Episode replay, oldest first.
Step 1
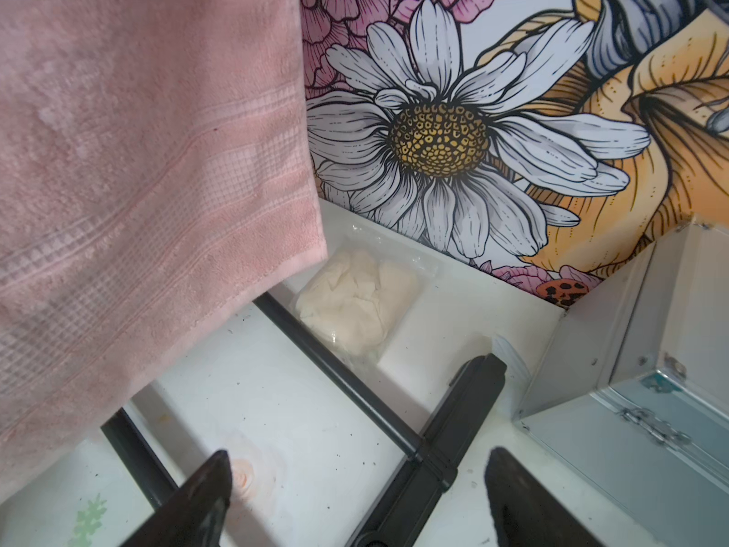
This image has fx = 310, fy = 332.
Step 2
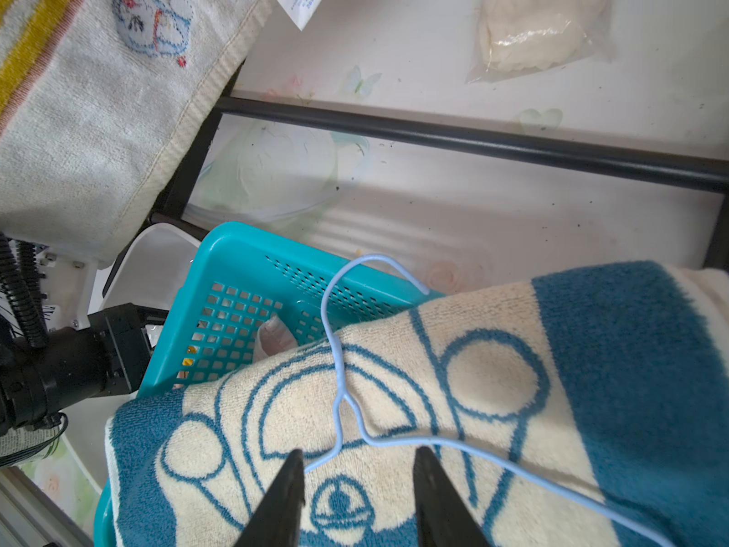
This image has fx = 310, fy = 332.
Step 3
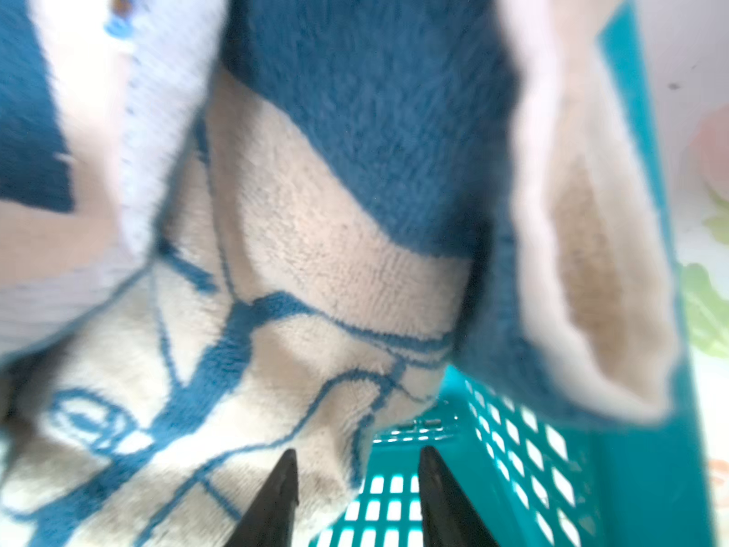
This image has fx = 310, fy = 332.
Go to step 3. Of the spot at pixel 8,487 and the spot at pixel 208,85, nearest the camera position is the spot at pixel 208,85.
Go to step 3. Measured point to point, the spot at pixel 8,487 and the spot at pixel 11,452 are 1.0 cm apart.
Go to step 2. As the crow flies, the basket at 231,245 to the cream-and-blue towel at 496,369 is 20.7 cm.
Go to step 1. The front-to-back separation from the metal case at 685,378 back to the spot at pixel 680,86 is 4.6 cm.
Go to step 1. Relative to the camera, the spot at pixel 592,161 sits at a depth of 27.9 cm.
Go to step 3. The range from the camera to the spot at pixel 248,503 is 9.9 cm.
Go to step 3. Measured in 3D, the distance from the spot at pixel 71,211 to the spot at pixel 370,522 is 15.9 cm.
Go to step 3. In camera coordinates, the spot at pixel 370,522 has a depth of 13.7 cm.
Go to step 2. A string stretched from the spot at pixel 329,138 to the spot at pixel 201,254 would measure 19.5 cm.
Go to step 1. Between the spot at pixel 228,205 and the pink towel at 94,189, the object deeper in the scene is the spot at pixel 228,205.
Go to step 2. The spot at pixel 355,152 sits 34.3 cm from the camera.
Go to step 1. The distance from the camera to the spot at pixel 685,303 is 21.4 cm.
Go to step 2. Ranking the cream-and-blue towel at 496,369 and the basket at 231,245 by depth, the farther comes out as the basket.
